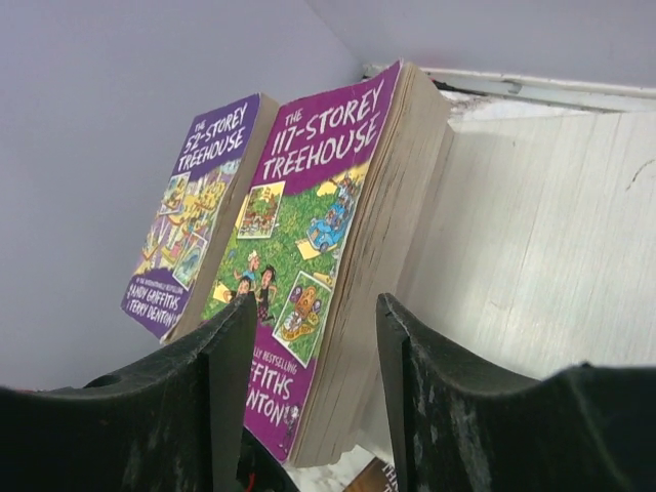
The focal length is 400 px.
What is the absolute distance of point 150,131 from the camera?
683 millimetres

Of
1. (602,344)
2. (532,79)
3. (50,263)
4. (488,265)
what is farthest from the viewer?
(50,263)

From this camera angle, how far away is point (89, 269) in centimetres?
70.7

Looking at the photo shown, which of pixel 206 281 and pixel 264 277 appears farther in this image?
pixel 206 281

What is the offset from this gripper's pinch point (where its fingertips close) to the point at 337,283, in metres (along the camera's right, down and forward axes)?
(0.009, -0.003, 0.045)

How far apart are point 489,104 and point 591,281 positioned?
0.554 m

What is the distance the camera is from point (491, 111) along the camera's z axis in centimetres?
64.2

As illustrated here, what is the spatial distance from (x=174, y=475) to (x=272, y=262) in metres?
0.170

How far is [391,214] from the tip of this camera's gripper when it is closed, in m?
0.081

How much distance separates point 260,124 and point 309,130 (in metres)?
0.057

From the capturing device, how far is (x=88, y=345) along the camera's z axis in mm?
759

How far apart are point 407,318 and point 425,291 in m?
0.115

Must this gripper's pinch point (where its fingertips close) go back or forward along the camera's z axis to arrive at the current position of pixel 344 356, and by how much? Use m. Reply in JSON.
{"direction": "forward", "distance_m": 0.053}

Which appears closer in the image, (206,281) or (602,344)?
(602,344)

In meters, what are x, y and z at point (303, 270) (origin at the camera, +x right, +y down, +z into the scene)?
(-0.015, 0.011, 0.215)

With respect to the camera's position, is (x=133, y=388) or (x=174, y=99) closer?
(x=133, y=388)

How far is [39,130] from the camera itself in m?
0.590

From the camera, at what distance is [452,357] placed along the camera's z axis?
8.5 cm

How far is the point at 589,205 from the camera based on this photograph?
18.4 cm

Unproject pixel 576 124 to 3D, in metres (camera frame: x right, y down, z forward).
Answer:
(0.124, -0.063, 0.200)

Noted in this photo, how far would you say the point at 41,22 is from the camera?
547 millimetres

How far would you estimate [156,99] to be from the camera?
670 mm

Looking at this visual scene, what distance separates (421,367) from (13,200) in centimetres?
73.1

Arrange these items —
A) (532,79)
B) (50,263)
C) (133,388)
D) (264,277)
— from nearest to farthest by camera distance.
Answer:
(133,388) < (264,277) < (532,79) < (50,263)

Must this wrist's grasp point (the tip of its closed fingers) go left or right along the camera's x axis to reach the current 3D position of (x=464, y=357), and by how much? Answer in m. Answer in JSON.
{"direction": "right", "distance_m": 0.034}

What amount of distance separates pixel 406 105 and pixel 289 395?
0.514ft

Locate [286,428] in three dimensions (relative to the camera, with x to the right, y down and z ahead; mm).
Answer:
(-21, 83, 185)
